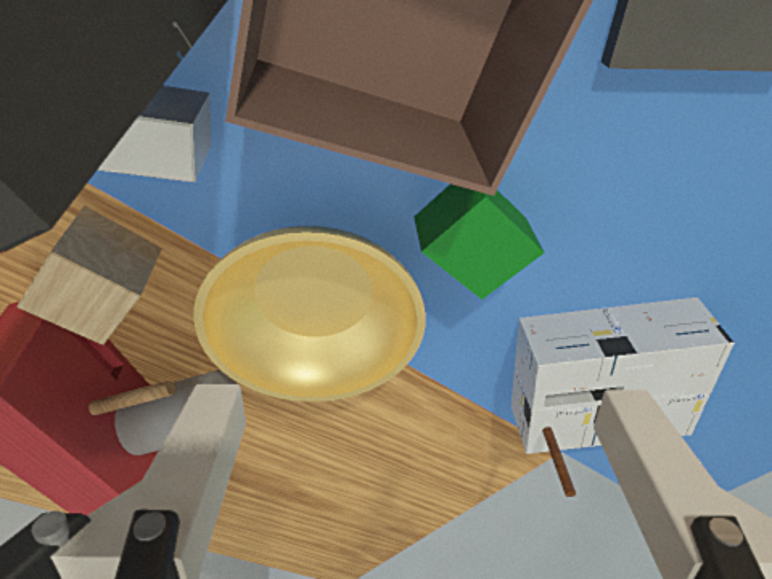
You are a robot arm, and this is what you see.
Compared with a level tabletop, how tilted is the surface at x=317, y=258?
0°

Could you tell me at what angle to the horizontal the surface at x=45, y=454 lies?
0°

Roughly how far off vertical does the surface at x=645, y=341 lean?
0°

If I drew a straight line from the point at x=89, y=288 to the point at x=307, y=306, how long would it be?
9.4 cm

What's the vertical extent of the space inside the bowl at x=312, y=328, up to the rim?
2.4 cm

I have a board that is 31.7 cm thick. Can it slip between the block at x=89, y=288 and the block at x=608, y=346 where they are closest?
no

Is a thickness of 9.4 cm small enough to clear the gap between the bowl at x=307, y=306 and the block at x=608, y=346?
no

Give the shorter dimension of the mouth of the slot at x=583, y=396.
1.0 cm

